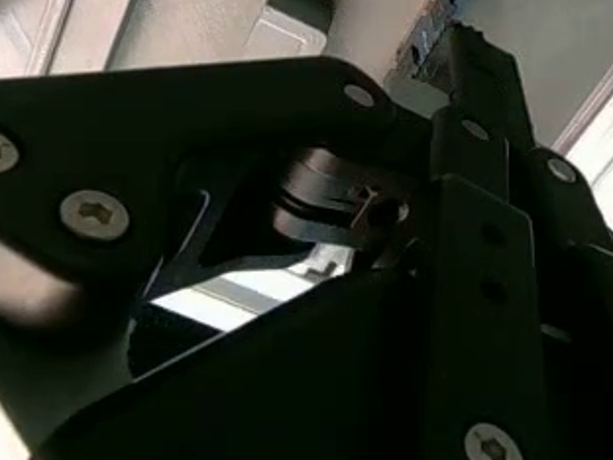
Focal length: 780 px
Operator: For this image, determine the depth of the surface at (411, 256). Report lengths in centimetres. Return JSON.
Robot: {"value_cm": 9.8}
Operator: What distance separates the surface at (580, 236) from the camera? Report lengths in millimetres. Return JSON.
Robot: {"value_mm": 112}
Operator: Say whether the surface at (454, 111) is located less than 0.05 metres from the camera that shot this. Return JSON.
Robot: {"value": false}
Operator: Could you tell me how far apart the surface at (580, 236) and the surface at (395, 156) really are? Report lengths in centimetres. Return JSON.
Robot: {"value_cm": 3.0}
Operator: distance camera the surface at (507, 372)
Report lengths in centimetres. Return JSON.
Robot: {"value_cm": 7.7}
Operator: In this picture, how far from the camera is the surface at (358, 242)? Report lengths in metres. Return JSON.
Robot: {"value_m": 0.117}
